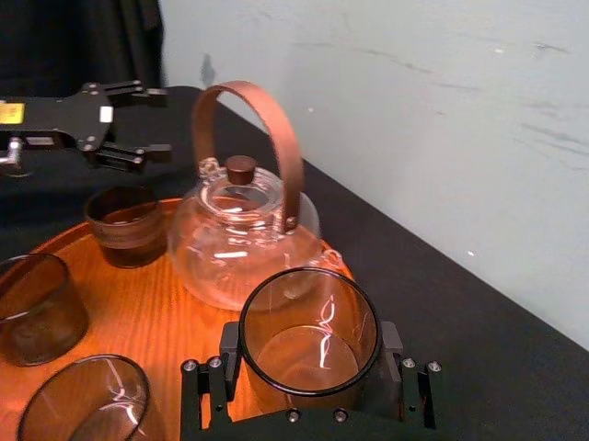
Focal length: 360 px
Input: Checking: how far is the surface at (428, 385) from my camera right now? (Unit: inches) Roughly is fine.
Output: It's about 6 in away.
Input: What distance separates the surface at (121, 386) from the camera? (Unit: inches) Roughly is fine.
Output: Maybe 10 in.
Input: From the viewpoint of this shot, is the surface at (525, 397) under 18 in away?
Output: yes
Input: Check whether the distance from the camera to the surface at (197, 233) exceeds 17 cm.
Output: yes
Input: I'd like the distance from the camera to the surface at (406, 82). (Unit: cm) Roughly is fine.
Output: Roughly 39 cm.
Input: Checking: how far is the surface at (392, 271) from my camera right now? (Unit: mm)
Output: The surface at (392, 271) sits about 387 mm away.
